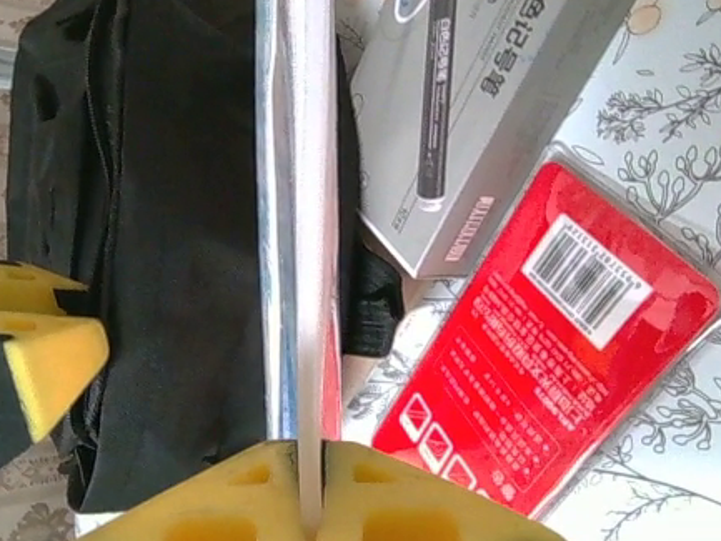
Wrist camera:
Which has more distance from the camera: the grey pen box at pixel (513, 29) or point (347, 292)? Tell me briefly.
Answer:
Farther: point (347, 292)
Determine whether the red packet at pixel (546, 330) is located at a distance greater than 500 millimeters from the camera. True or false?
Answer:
false
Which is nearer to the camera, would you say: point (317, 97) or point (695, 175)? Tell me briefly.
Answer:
Point (317, 97).
